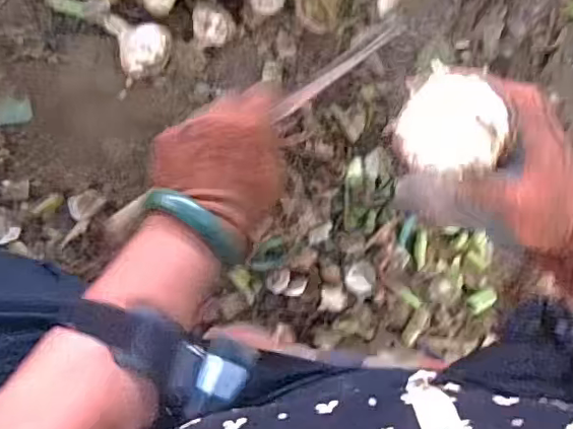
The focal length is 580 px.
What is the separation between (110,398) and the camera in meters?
0.29

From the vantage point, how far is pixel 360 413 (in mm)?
232

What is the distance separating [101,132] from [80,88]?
0.05m

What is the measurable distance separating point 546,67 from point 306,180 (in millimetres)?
319

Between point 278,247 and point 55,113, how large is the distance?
265mm

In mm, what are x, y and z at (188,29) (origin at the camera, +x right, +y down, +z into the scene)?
(-99, -186, 590)

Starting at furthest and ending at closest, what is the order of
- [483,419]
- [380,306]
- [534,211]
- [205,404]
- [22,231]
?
[380,306] → [22,231] → [205,404] → [534,211] → [483,419]

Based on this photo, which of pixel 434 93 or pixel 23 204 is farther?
pixel 23 204

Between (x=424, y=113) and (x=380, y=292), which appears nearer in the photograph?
(x=424, y=113)

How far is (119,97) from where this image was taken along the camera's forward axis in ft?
1.93

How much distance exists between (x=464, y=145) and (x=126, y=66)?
39.7 centimetres

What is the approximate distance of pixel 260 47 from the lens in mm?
610

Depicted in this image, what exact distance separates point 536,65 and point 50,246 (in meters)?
0.56

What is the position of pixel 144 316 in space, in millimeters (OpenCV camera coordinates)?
(-78, 57, 316)

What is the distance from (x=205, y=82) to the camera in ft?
1.98

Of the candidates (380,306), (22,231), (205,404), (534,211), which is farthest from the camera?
(380,306)

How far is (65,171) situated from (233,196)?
283mm

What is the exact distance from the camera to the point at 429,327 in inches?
25.21

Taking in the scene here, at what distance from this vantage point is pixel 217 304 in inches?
22.88

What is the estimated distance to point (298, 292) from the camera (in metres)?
0.59

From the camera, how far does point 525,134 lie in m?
0.27

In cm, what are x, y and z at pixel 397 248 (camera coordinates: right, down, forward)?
(12.0, 3.7, 62.3)

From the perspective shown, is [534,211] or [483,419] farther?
[534,211]
